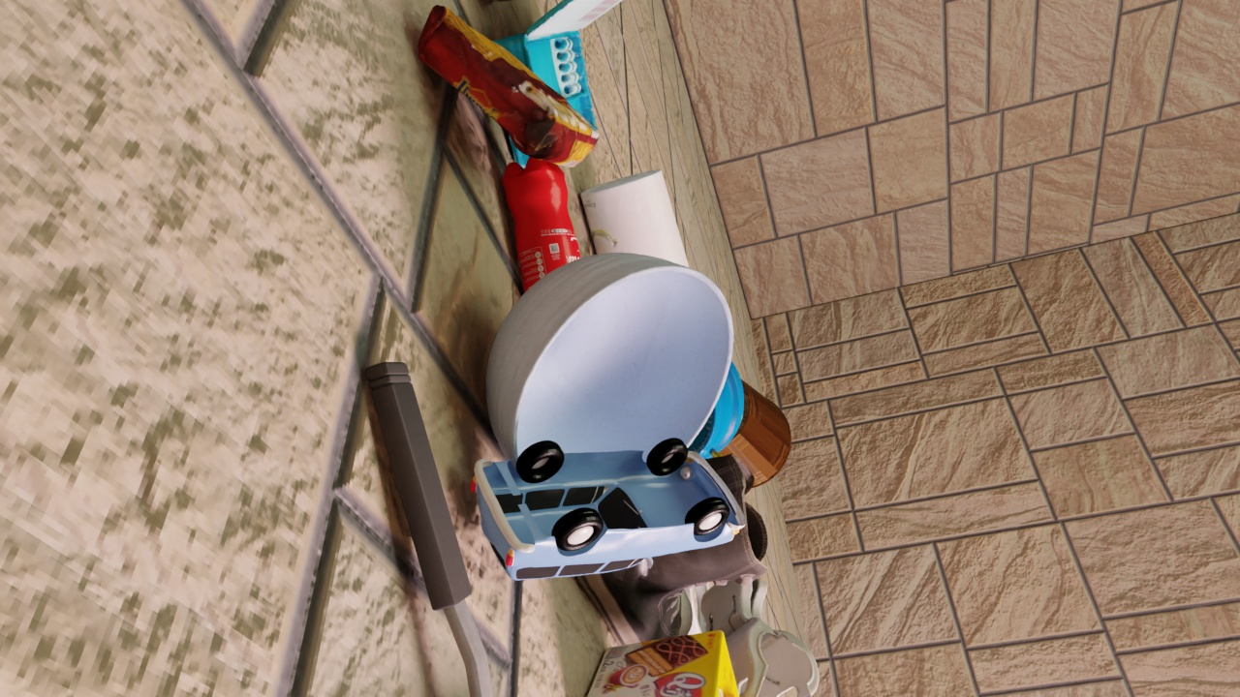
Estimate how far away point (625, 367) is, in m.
0.456
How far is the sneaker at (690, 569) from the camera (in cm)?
63.3
